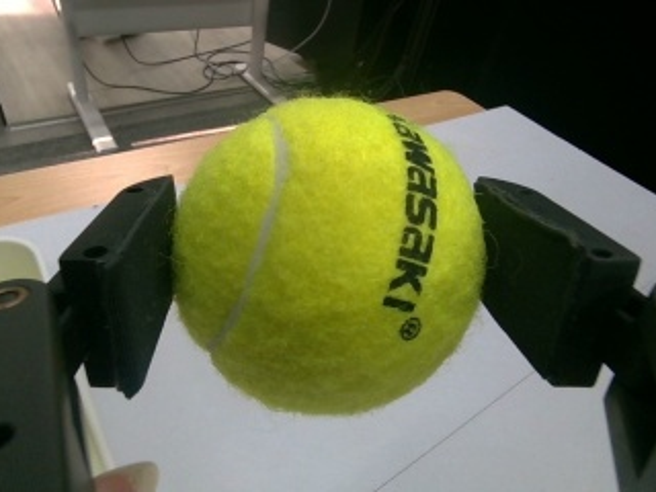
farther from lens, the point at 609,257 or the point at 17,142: The point at 17,142.
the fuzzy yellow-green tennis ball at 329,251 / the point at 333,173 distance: 12 mm.
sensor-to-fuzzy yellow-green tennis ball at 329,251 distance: 65 mm.
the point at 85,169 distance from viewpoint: 432 mm.
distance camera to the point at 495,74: 1472 mm.
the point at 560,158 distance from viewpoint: 603 mm.
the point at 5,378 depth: 54 mm.
